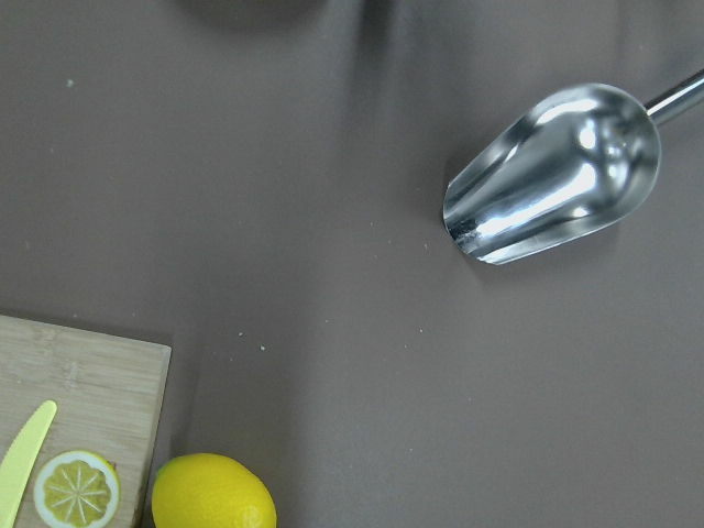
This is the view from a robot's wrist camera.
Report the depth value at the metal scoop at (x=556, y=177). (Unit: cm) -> 36.3 cm
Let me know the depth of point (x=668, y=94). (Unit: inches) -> 13.7 in
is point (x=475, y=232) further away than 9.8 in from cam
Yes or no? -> yes
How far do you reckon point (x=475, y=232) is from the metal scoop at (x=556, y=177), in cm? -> 6.8 cm
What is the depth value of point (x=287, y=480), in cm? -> 38.0 cm
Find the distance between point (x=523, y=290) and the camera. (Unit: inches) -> 15.3 in
